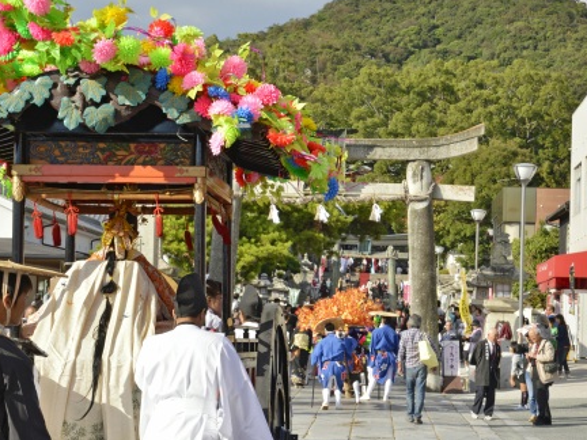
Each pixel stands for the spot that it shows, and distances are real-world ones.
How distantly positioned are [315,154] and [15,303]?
152 inches

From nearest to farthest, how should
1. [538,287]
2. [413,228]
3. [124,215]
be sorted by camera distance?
[124,215] < [413,228] < [538,287]

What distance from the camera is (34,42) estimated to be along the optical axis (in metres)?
9.89

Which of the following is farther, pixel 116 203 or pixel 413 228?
pixel 413 228

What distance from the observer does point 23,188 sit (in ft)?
34.2

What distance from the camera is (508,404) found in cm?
2886

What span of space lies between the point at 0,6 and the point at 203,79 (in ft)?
4.97

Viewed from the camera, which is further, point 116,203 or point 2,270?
point 116,203

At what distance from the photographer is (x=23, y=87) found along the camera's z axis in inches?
389

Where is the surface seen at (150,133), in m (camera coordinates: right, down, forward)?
(-1.07, -0.64, 10.22)

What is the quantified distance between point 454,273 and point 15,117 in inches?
2621

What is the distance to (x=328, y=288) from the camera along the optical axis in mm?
78665

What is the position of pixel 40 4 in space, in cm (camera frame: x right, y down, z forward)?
(-178, -151, 963)

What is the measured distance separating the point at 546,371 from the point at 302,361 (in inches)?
386

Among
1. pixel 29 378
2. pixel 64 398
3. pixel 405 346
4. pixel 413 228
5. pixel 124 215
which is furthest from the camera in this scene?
pixel 413 228

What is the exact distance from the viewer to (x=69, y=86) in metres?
9.93

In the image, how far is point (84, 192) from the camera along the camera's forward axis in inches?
424

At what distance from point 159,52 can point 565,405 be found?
19760mm

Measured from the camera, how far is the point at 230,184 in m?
11.6

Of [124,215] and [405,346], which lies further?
[405,346]

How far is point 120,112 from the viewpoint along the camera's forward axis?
9963 mm

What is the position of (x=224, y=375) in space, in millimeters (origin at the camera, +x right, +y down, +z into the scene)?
(-381, 863, 7652)

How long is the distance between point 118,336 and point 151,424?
1558mm
